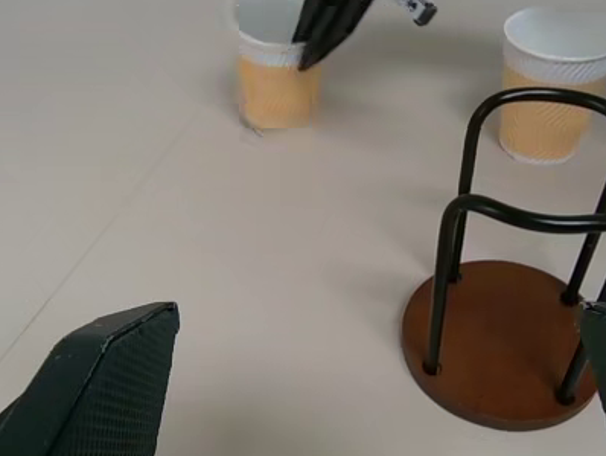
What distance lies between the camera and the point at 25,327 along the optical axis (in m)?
0.347

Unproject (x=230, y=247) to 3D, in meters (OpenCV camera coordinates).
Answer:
(-0.045, 0.013, 0.376)

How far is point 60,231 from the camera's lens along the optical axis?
40.5cm

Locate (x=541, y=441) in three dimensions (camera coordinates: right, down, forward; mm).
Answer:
(110, 98, 265)

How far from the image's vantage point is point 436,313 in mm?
258

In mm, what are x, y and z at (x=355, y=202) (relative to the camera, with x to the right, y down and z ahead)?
(35, -16, 395)

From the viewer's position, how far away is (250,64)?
1.396 feet

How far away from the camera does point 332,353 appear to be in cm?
31.1

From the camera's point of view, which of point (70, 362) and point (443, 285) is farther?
point (443, 285)

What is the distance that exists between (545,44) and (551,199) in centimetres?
9.8

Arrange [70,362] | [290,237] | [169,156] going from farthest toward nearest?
[169,156] > [290,237] > [70,362]

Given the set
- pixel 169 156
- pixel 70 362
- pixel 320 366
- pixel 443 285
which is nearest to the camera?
pixel 70 362

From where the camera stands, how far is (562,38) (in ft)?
1.263

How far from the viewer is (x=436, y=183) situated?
402 millimetres

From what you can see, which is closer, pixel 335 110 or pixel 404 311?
pixel 404 311

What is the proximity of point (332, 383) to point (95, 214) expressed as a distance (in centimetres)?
21.5

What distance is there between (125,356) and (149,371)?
0.42 inches

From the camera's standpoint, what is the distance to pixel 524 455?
0.261 m

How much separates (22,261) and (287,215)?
174 mm

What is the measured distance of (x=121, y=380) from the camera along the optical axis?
0.076 meters

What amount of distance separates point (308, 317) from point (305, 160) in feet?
0.467

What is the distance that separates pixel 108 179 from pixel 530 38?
0.997 ft

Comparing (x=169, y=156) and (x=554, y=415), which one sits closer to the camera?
(x=554, y=415)
